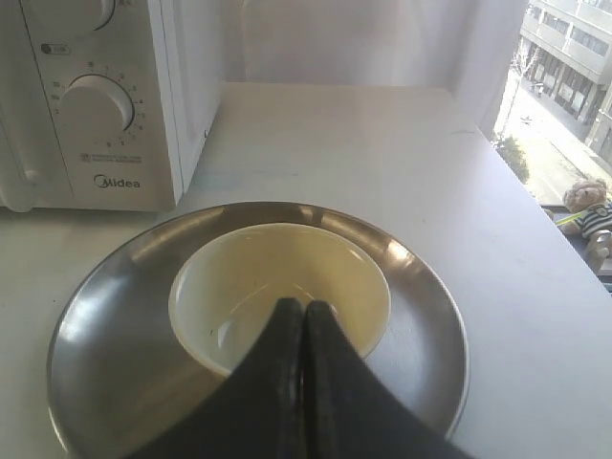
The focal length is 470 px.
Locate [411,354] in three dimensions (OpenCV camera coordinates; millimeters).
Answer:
(67, 90, 295)

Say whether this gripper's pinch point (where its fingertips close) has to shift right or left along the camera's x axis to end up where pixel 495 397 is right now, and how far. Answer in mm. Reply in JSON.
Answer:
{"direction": "right", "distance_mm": 113}

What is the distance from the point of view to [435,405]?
0.867ft

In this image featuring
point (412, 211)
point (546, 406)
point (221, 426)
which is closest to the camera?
point (221, 426)

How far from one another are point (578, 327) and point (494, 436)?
116 millimetres

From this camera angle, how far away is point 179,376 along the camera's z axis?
0.279 metres

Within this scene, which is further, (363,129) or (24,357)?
(363,129)

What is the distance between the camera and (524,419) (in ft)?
0.878

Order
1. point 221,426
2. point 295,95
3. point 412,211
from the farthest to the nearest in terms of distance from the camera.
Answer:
point 295,95
point 412,211
point 221,426

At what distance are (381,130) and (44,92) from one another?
38.0 cm

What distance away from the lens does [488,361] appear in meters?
0.300

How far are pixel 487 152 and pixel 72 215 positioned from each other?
442 mm

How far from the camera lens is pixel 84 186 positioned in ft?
1.255

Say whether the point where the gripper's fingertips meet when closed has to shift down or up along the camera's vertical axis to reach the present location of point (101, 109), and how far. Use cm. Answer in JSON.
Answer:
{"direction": "up", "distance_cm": 10.2}

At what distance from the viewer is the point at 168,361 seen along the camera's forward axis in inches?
11.31

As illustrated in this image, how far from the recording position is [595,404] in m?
0.276

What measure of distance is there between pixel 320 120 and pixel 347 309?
1.189ft

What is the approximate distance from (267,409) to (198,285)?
23.2 centimetres

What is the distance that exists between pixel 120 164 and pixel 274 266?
15.1 cm

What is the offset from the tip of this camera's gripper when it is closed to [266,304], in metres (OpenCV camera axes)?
(-0.026, 0.033, 0.202)

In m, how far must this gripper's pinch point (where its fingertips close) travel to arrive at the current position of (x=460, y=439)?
0.185

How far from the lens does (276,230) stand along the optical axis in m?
0.325

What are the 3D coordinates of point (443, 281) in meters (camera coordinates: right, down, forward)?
(0.106, 0.054, 0.361)

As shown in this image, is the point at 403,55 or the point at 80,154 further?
the point at 403,55

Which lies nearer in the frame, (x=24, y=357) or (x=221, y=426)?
(x=221, y=426)

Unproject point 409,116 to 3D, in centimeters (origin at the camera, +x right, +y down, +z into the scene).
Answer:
(14.1, -12.6, 63.2)

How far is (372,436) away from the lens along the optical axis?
0.212 ft
